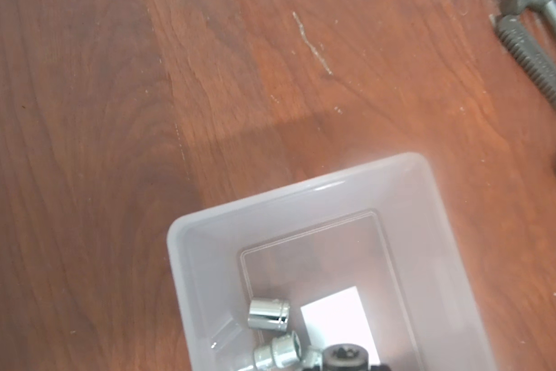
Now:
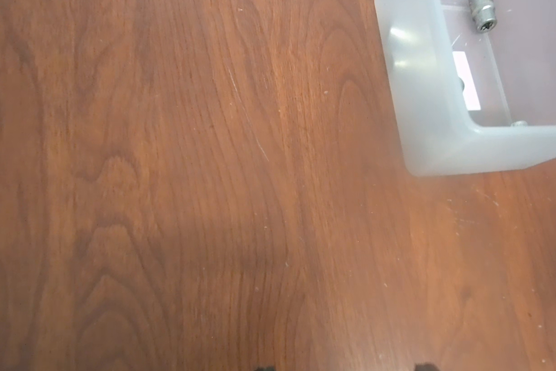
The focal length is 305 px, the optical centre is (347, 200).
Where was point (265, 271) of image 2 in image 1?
out of view
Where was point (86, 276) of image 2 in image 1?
out of view
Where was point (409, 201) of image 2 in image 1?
out of view
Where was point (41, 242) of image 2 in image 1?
out of view
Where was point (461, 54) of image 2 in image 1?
[358, 287]
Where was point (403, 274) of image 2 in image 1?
out of view
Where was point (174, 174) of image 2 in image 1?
out of view
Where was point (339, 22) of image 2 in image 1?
hidden
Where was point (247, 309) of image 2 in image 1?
out of view
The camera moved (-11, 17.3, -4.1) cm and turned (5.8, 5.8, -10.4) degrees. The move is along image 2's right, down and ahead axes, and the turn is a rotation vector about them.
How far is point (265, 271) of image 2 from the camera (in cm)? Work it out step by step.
In image 1: out of view, so can't triangulate
Depth by eye ≈ 16.0 cm
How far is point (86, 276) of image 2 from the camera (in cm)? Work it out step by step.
In image 1: out of view, so can't triangulate
Depth by eye ≈ 14.1 cm
